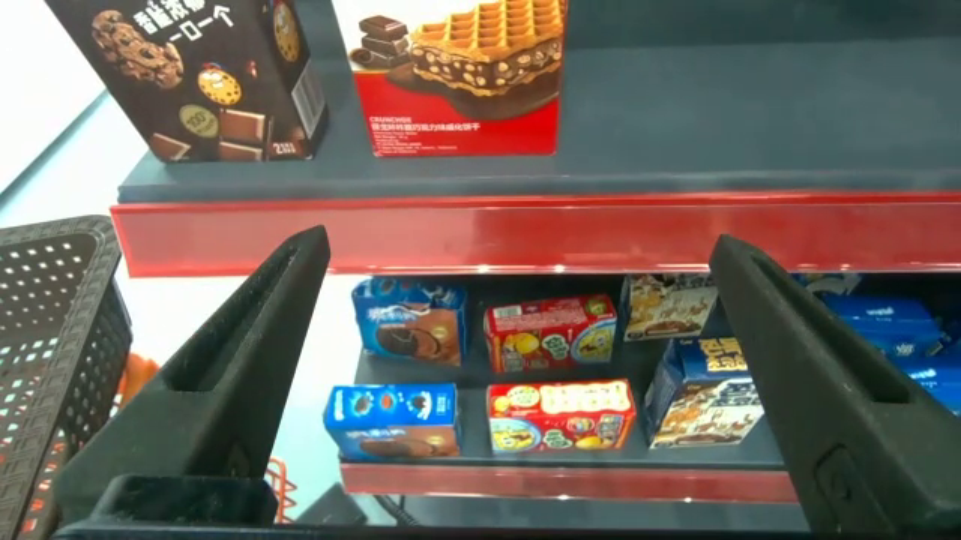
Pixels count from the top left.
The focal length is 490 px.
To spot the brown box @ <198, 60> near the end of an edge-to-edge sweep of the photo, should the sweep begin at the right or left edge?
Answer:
right
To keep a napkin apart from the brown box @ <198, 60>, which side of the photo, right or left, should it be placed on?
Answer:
right
